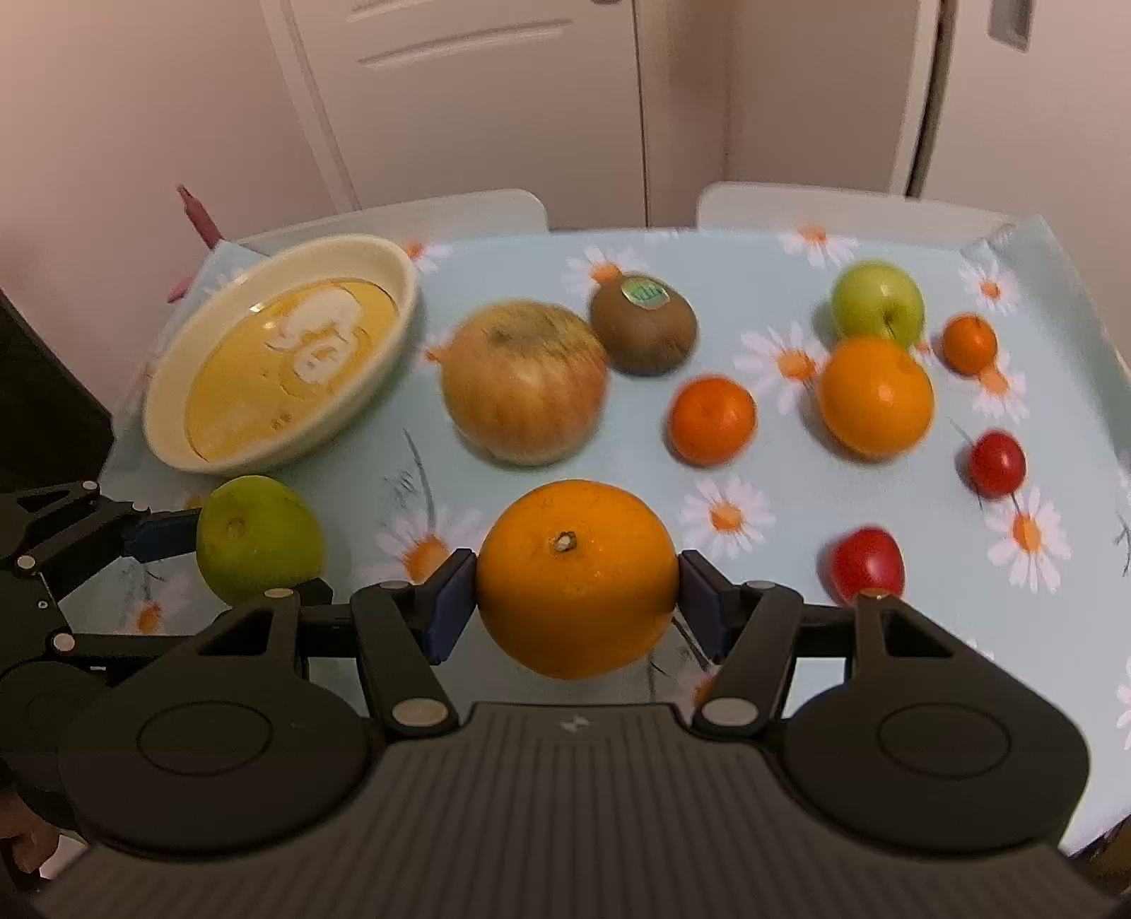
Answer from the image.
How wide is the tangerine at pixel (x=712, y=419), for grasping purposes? The width of the tangerine at pixel (x=712, y=419) is 41 mm.
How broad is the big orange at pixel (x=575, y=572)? The breadth of the big orange at pixel (x=575, y=572) is about 51 mm.
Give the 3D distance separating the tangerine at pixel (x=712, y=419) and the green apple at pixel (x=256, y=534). The straight-line distance between the tangerine at pixel (x=712, y=419) and the green apple at pixel (x=256, y=534) is 184 mm.
